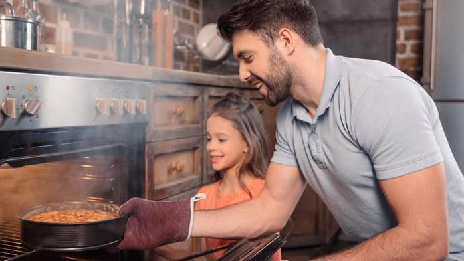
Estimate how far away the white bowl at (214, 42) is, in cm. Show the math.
Edge pixels: (201, 27), (223, 59)
True size ~ 24.7 cm
Size in pixels = sqrt((223 - 201)**2 + (59 - 27)**2) = 39 px
Focal length ~ 430 px
Distance from the camera = focal length * true size / size in pixels = 430 * 24.7 / 39 = 272.3 cm
